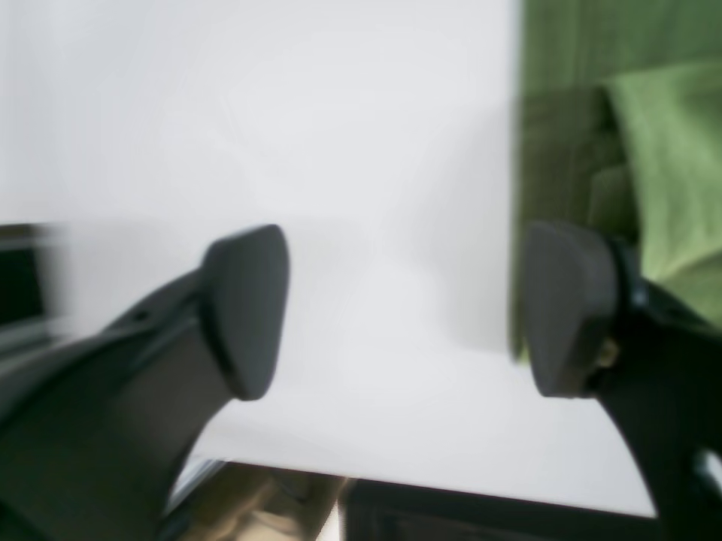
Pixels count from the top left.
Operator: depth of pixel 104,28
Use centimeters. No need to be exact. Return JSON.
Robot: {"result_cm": 26}
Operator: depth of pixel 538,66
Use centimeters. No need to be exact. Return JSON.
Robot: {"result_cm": 16}
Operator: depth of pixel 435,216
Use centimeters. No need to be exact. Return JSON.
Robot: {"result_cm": 19}
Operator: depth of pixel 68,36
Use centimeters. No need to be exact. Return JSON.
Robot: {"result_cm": 27}
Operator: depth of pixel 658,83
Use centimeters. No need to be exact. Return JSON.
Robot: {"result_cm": 14}
